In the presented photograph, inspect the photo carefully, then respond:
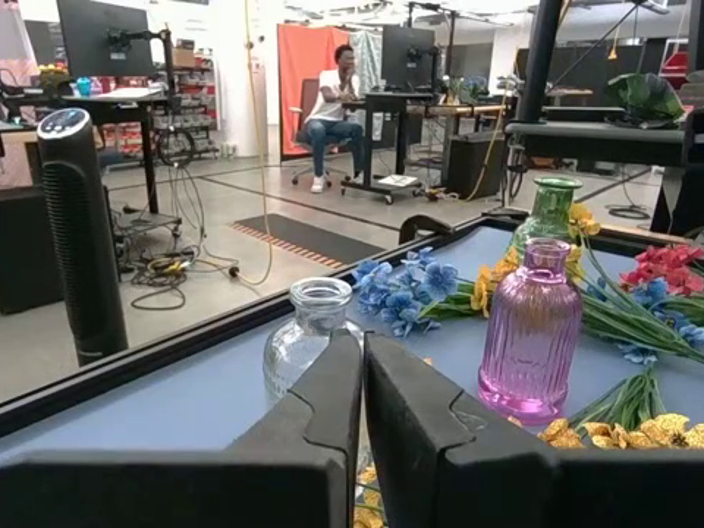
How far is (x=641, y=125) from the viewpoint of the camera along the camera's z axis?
1047 mm

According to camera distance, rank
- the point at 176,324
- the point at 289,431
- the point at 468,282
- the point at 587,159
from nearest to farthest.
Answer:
the point at 289,431 → the point at 468,282 → the point at 587,159 → the point at 176,324

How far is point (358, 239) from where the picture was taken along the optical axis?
3.451 meters

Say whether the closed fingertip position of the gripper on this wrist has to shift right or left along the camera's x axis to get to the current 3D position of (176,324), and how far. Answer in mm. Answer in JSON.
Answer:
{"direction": "left", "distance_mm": 843}

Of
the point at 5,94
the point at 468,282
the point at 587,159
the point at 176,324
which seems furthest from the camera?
the point at 5,94

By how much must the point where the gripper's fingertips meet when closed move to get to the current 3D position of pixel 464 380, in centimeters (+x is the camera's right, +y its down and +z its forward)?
(9.0, 7.7, 29.1)

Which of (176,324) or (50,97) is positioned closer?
(176,324)

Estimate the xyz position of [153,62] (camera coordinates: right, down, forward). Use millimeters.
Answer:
(-1338, -1355, 3096)

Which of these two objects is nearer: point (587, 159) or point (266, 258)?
point (587, 159)

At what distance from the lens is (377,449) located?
0.088 metres

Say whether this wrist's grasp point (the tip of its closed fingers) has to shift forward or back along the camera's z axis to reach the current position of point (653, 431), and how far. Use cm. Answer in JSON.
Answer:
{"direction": "forward", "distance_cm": 19.8}

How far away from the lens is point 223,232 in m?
3.570

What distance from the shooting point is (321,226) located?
374.3 cm

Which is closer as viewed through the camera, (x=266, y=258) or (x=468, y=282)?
(x=468, y=282)

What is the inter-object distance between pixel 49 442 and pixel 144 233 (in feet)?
11.043

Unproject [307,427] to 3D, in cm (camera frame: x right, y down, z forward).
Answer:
(-0.6, 2.2, 6.2)

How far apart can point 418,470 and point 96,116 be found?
339.7 centimetres

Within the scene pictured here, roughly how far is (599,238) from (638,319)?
318 mm

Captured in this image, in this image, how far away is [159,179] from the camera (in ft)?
13.047

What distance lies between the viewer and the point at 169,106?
3.078m

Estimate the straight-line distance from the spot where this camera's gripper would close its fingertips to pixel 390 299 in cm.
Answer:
35.3

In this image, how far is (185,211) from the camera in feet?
13.057

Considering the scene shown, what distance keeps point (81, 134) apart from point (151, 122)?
92.00 inches

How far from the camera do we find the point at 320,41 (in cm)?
551.3

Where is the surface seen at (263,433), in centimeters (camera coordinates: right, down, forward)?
(-1.2, 2.2, 6.1)

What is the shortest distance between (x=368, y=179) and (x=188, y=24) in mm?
2810

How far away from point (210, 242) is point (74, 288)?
216.9 cm
